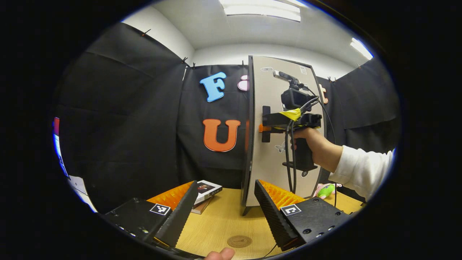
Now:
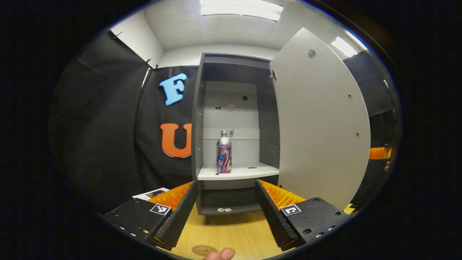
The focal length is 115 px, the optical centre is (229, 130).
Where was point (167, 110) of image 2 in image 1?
[209, 106]
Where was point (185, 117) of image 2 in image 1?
[227, 114]
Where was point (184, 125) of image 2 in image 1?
[227, 121]
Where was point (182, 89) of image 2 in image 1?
[222, 87]
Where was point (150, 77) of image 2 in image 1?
[189, 75]
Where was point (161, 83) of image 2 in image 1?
[201, 81]
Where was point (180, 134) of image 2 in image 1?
[222, 129]
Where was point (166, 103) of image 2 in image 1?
[208, 100]
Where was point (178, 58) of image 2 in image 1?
[212, 57]
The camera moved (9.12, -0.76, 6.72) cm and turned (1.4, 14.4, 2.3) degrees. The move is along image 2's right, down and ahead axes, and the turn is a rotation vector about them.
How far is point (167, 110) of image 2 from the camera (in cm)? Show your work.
In image 1: (209, 106)
Lens distortion: too large to triangulate
Depth ~ 80.7 cm
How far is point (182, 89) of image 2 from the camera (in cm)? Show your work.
In image 1: (222, 87)
Lens distortion: too large to triangulate
Depth ~ 87.1 cm
